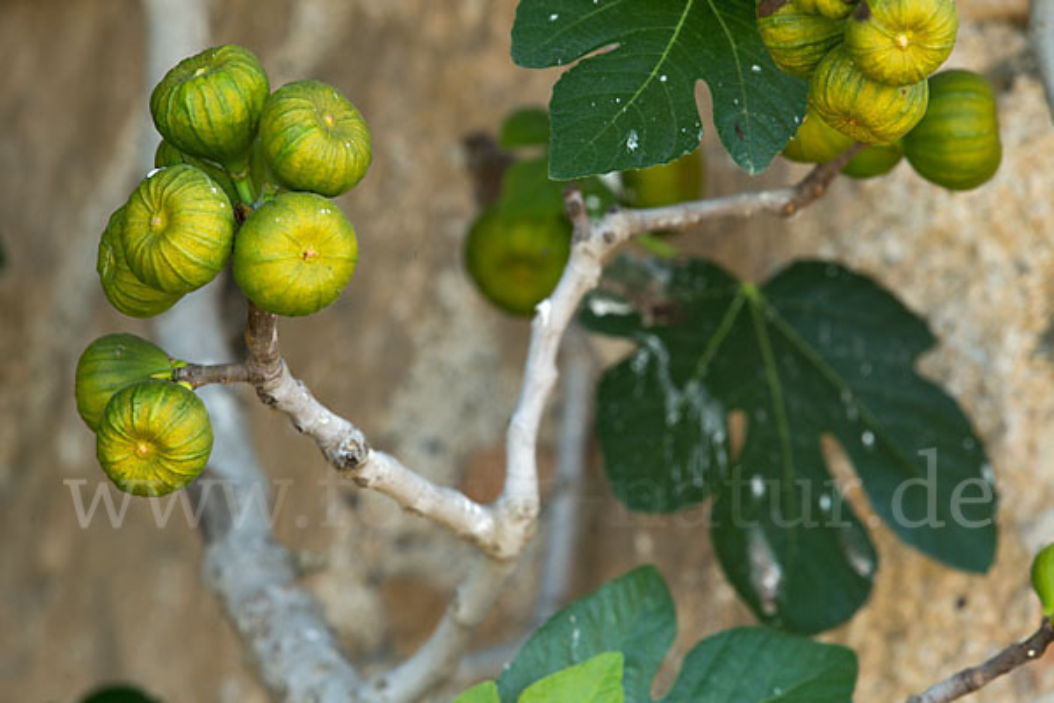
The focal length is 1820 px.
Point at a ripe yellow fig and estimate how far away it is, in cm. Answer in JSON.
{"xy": [295, 253], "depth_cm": 51.0}
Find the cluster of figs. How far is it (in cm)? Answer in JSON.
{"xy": [206, 227], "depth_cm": 51.4}
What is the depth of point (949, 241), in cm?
82.8
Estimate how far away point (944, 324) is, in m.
0.822
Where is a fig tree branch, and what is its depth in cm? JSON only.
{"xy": [343, 434], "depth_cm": 58.5}
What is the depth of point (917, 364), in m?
0.823
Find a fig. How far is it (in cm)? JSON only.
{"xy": [178, 229], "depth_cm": 51.1}
